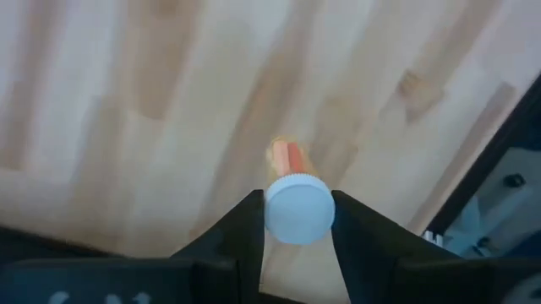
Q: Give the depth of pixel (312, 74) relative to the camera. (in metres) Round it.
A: Maybe 0.18 m.
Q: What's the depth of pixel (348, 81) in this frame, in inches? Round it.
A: It's roughly 7 in from the lens.
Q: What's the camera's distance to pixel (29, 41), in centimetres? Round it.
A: 15 cm.
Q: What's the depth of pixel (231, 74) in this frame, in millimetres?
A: Somewhere near 170 mm.
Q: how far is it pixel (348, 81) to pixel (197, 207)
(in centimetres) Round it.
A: The distance is about 14 cm.
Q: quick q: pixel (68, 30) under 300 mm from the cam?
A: Yes.
